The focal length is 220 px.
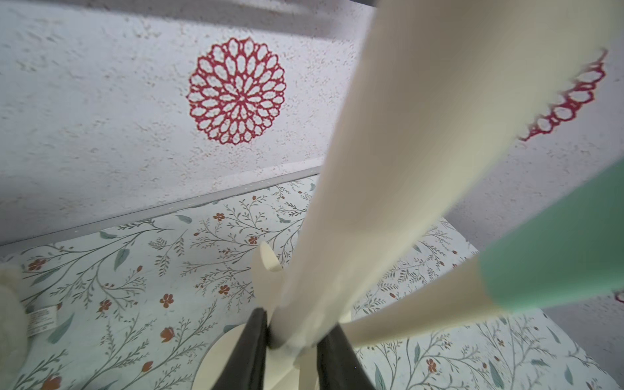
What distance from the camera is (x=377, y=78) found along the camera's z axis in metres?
0.04

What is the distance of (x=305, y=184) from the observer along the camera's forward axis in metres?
0.50

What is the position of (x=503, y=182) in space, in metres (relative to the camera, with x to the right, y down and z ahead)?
(0.416, -0.026, 0.515)

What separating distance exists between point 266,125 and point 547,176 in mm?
547

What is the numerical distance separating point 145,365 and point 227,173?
29.7cm

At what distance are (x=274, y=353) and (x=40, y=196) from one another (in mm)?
411

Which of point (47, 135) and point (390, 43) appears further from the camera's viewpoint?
point (47, 135)

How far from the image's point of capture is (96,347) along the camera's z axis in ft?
0.78

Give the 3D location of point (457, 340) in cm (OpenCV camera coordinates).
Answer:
(22.7, 21.3, 36.7)

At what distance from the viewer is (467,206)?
0.58 meters

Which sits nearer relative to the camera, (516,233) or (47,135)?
(516,233)

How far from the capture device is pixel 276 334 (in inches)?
3.17

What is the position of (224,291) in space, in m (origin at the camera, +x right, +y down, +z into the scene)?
(-0.127, 0.129, 0.313)

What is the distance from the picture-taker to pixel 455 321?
6.2 cm

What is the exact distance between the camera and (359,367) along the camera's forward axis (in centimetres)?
6.3

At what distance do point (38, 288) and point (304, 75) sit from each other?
1.517ft

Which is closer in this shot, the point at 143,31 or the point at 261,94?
the point at 143,31

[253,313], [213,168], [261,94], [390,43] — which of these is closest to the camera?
[390,43]

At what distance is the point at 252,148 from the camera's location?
16.91 inches

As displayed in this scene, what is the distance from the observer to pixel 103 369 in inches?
8.96

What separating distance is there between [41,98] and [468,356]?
639 millimetres

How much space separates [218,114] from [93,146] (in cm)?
16.9

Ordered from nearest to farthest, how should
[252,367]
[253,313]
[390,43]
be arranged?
[390,43] → [252,367] → [253,313]
